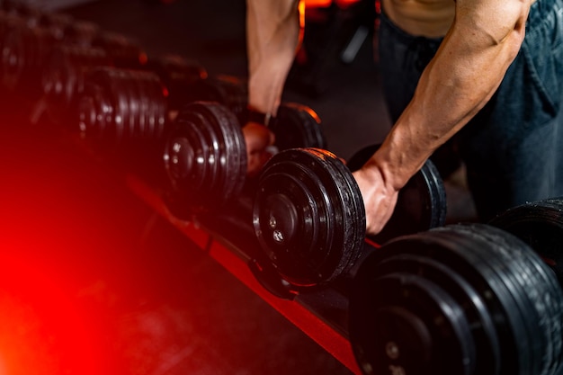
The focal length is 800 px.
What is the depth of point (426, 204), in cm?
120.0
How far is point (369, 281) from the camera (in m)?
0.953
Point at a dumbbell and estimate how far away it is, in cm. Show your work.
Location: (330, 214)
Opposite edges: (254, 227), (443, 196)
Span in the image = sqrt((443 - 254)^2 + (227 - 196)^2) = 192 px
Real span: about 27.0 cm
Depth = focal length * real span / span in the image = 800 * 27.0 / 192 = 112.5 cm
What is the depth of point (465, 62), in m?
1.026
